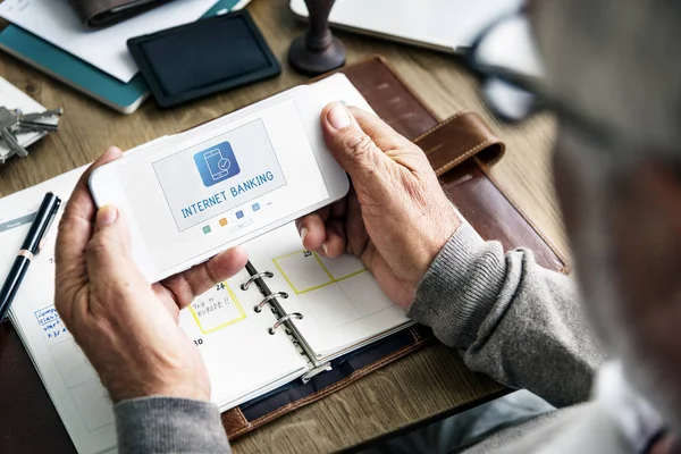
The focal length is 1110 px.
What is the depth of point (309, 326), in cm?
90.2
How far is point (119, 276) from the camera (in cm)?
83.3
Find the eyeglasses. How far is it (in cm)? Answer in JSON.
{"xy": [520, 76], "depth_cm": 61.2}
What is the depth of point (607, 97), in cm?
55.8
